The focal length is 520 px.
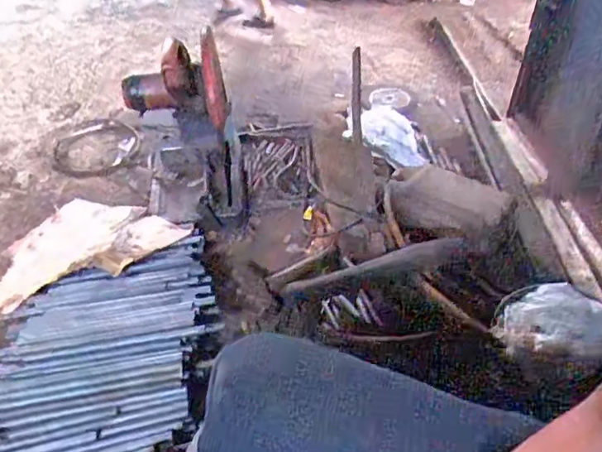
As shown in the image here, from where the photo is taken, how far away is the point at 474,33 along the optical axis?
2240 mm

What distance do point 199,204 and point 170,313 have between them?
0.396 m

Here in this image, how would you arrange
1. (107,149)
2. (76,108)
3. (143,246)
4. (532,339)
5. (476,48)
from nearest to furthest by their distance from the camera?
(532,339)
(143,246)
(107,149)
(76,108)
(476,48)

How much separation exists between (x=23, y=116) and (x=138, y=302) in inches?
51.79

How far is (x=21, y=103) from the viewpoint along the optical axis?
2045 mm

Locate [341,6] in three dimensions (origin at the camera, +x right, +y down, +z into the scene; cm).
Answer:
(15.9, -85.3, 203.3)

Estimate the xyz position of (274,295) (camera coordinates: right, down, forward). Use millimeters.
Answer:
(-59, 153, 1147)

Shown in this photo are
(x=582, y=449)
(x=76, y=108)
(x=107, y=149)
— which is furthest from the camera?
(x=76, y=108)

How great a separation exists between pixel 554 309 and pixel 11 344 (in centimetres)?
103.6

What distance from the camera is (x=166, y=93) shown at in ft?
4.424

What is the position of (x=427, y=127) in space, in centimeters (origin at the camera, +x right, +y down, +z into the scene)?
(42.9, -33.4, 176.7)

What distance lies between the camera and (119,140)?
1802 mm

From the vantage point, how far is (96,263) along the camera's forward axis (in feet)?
3.862

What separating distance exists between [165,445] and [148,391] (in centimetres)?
9.8

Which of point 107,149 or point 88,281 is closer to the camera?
point 88,281

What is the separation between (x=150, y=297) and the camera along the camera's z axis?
3.539 ft

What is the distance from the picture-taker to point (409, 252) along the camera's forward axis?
105.0 centimetres

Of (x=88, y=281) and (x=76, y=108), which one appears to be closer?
(x=88, y=281)

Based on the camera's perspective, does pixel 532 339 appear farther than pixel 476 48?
No

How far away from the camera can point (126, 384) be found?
953mm

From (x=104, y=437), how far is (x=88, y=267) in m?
0.398

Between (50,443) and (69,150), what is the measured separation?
110.8 centimetres

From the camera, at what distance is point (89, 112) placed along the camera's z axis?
6.620 ft
